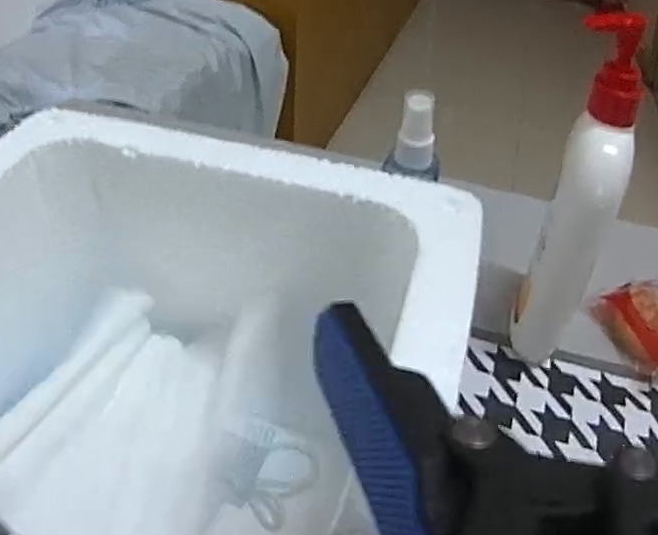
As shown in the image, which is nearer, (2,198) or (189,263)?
(2,198)

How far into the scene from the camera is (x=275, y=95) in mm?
1394

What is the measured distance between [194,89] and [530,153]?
1295 millimetres

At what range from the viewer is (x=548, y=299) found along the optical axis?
33.2 centimetres

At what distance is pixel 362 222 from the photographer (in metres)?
0.20

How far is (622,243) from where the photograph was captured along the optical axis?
0.45 m

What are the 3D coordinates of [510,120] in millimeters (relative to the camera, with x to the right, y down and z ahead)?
(695, -504, 2175)

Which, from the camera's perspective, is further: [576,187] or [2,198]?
[576,187]

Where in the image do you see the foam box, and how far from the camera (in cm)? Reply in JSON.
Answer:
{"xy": [347, 191], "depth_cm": 20.1}

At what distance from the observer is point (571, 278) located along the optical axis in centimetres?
31.9

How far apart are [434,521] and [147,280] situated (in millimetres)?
195

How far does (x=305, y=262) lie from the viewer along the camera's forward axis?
8.56 inches

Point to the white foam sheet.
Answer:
[137, 431]

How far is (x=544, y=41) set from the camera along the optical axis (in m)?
2.79

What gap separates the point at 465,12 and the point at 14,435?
3.23 m

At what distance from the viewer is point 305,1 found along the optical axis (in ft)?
4.58

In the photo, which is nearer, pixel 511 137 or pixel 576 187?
pixel 576 187

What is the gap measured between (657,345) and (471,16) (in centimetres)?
300.2

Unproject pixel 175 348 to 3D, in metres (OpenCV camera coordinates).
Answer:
(-0.065, 0.036, 0.258)
